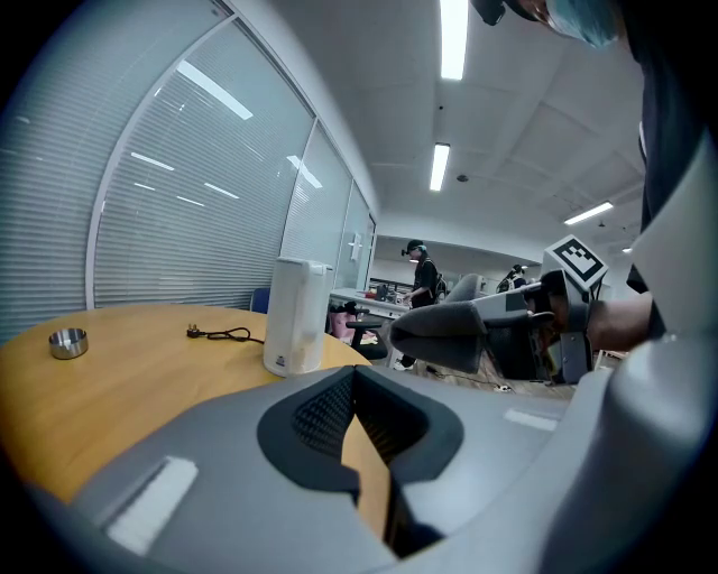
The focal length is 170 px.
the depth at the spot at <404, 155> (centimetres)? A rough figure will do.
271 cm, roughly.
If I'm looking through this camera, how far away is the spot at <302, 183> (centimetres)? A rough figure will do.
Approximately 124 cm.
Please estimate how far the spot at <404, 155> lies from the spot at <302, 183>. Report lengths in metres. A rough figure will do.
Around 2.58 m, point to point.
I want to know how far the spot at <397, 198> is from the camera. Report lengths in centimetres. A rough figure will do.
Approximately 396 cm.
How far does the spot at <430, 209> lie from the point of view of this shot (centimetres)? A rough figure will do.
It's roughly 383 cm from the lens.
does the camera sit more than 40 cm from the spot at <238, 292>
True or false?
true
